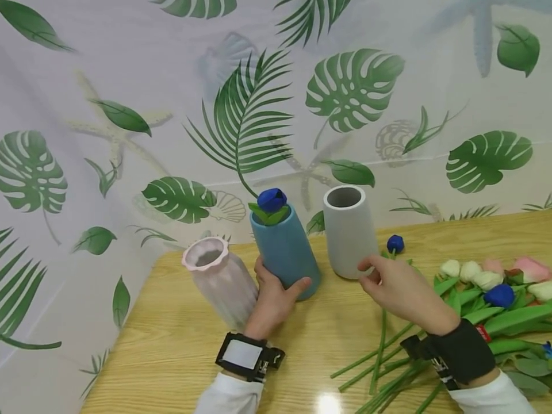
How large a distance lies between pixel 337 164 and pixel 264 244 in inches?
8.25

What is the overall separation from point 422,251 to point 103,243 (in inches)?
24.32

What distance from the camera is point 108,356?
57.8 centimetres

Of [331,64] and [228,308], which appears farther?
[228,308]

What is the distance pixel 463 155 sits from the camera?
1.643ft

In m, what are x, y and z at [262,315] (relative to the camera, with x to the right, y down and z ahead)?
(-0.019, 0.180, 0.445)

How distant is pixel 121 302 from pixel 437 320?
0.581m

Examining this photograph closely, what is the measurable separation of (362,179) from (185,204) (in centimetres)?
36.7

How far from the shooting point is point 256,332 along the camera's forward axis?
434 millimetres

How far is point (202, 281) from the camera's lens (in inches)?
17.14

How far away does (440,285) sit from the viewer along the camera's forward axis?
0.500 m

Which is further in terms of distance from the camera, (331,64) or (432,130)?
(432,130)

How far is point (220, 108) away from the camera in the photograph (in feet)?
1.555

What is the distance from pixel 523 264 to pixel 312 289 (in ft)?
1.160

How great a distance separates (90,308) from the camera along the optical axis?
531 millimetres

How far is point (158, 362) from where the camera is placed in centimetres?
54.8

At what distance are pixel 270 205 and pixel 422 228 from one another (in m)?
0.426

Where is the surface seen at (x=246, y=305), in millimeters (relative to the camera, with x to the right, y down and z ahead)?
(-47, 179, 491)

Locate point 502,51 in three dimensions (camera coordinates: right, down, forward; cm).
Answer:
(30.6, -23.3, 38.0)

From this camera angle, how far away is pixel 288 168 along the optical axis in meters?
0.556

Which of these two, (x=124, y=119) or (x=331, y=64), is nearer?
(x=331, y=64)
